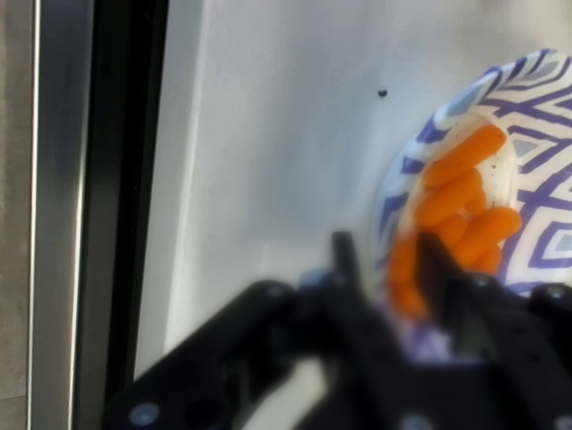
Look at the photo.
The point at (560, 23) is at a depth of 222 mm.
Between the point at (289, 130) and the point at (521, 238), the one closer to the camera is the point at (289, 130).
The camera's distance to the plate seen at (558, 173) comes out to 207 mm.
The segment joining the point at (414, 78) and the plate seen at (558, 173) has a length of 89 mm.
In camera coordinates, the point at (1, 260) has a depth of 903 mm.
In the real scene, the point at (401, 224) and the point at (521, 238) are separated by 77 mm, point to point.
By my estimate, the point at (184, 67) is 142 mm from the camera.
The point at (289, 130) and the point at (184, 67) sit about 43 mm from each other.
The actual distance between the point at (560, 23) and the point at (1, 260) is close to 1004 mm.
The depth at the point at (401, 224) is 198 mm.
